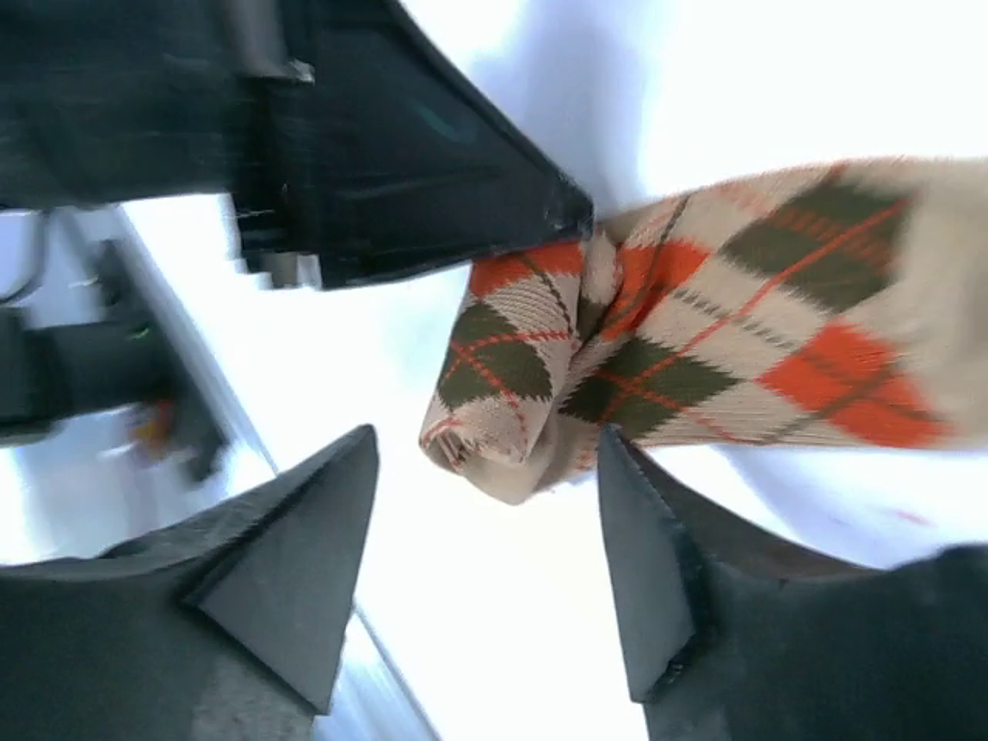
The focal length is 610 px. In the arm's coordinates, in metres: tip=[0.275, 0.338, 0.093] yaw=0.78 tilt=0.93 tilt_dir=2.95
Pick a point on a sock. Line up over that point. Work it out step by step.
Sock: pixel (741, 309)
Going straight down, the gripper lands at: (614, 398)
Error right in the picture ~ 0.037 m
Error up in the picture ~ 0.031 m
Picture right, in the arm's axes = (cos(yaw), sin(yaw)) = (cos(0.78), sin(0.78)) = (0.711, 0.703)
Picture up, in the arm's axes = (-sin(yaw), cos(yaw)) = (-0.703, 0.711)
Move = error right * picture right + error up * picture up = 0.037 * (0.711, 0.703) + 0.031 * (-0.703, 0.711) = (0.005, 0.048) m
Target = tip + move = (0.275, 0.338) + (0.005, 0.048) = (0.280, 0.386) m
Length of the move = sqrt(0.005**2 + 0.048**2) = 0.048 m
Already lined up (within 0.02 m)? 0.048 >= 0.02, so no
